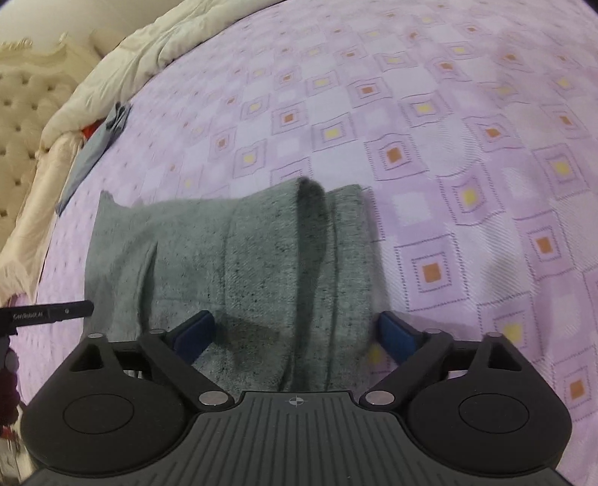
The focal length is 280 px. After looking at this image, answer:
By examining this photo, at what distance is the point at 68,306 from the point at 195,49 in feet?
2.261

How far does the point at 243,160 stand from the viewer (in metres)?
0.250

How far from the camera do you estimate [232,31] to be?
0.511 m

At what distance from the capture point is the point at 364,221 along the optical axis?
0.153 meters

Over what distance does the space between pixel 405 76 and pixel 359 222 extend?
158mm

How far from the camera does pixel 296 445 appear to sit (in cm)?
4.3

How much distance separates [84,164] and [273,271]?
0.684m

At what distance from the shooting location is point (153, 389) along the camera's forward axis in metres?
0.055

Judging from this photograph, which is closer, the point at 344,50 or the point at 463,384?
the point at 463,384

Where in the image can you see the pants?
[260, 259]

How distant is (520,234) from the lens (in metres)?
0.116

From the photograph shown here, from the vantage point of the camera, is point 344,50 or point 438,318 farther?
point 344,50

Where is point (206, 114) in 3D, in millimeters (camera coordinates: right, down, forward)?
(-124, -173, 337)

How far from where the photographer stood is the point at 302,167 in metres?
0.207

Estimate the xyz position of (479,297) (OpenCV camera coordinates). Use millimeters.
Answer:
(89, 26, 116)

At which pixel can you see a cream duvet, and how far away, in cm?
(154,51), 61.7 cm

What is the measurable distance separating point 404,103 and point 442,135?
4.7cm

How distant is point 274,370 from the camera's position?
0.399 feet

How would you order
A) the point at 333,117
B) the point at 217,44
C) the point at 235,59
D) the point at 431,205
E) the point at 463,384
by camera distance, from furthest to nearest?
the point at 217,44 > the point at 235,59 > the point at 333,117 > the point at 431,205 > the point at 463,384
